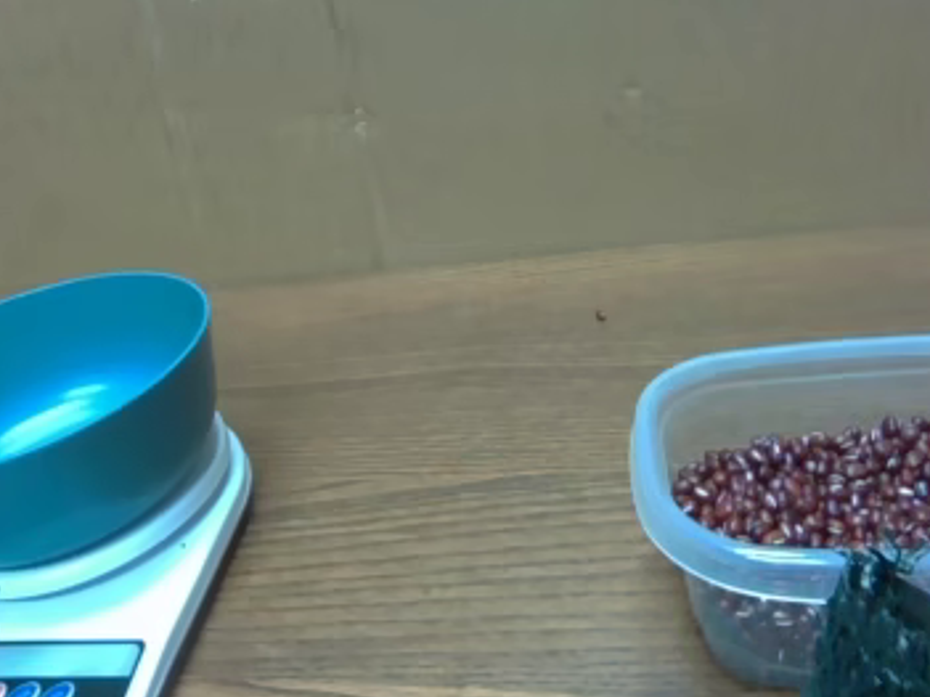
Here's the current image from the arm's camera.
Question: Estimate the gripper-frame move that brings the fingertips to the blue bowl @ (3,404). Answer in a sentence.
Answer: It's 211 mm to the left, 164 mm down and 302 mm forward in the gripper's frame.

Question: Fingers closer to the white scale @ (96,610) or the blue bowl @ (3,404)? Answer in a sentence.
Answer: The white scale, it's closer.

